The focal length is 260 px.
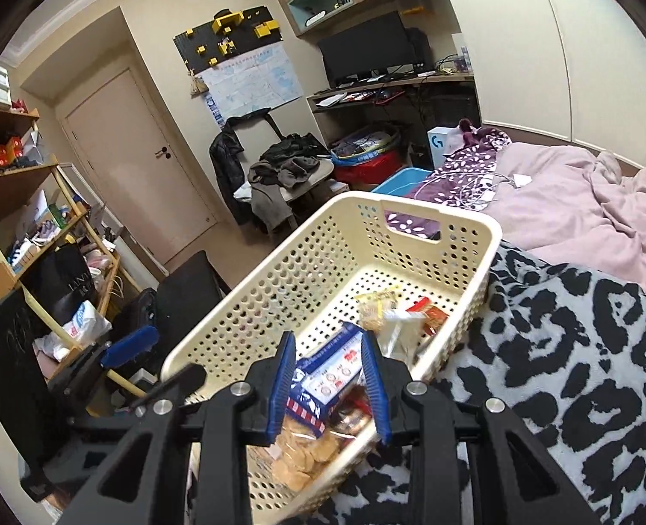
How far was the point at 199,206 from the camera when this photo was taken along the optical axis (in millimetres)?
2563

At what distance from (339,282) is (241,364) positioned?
157 mm

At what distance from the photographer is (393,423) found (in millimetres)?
62

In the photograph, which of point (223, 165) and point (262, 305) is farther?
point (223, 165)

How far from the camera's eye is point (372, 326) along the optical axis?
0.25 m

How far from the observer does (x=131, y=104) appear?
5.588ft

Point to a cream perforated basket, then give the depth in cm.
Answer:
(415, 206), 23.3 cm

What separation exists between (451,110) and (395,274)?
116.7 centimetres

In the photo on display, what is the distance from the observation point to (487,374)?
143 millimetres

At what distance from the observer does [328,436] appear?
0.16 meters

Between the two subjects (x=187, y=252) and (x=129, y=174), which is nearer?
(x=129, y=174)

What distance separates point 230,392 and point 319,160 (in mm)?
1510

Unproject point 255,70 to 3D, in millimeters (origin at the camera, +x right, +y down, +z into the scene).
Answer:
(-532, -1499, 1597)

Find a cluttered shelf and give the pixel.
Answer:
[30,202]

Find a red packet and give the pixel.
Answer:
(432, 314)

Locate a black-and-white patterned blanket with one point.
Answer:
(585, 353)

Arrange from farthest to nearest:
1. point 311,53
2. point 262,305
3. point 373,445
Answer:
point 311,53
point 262,305
point 373,445

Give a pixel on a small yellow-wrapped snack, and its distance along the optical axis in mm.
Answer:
(375, 307), 265 mm

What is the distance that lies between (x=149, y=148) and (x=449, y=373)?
2867mm

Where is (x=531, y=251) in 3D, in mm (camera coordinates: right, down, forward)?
(367, -24, 358)

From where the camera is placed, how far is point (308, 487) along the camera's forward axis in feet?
0.32

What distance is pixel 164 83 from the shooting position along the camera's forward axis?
1290 millimetres

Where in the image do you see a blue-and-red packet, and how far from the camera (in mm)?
[329,374], 187 mm
